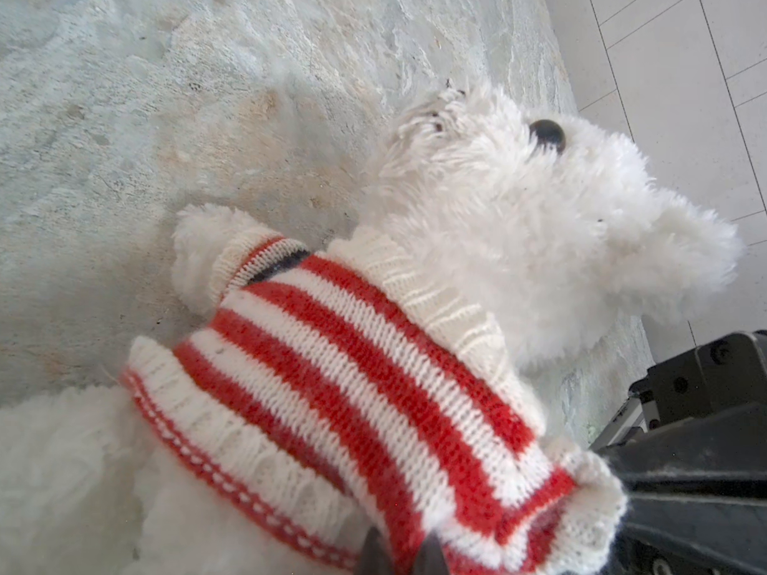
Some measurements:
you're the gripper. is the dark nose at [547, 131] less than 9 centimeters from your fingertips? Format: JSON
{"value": false}

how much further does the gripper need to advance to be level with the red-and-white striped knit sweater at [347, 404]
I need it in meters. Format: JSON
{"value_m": 0.014}

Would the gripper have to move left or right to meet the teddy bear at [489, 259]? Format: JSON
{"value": "right"}

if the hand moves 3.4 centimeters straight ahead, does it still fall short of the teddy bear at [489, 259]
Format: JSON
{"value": true}

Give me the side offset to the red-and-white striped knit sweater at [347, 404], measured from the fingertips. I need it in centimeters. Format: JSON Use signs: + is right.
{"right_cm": -1.1}

